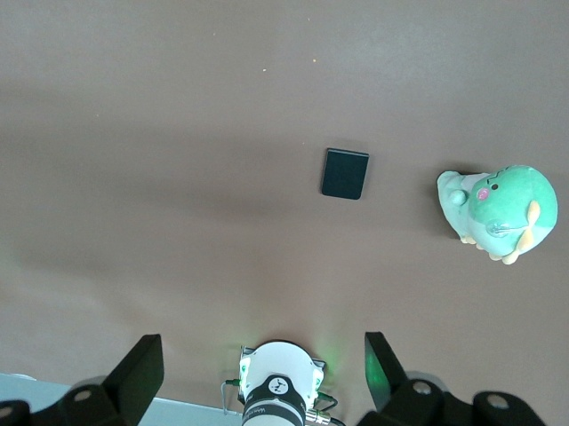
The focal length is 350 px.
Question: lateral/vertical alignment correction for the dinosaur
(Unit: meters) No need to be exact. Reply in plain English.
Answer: Getting the TCP in line with the dinosaur takes 0.29 metres to the right and 0.03 metres up.

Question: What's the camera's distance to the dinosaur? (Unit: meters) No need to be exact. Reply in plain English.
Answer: Measured from the camera, the dinosaur is 0.45 metres away.

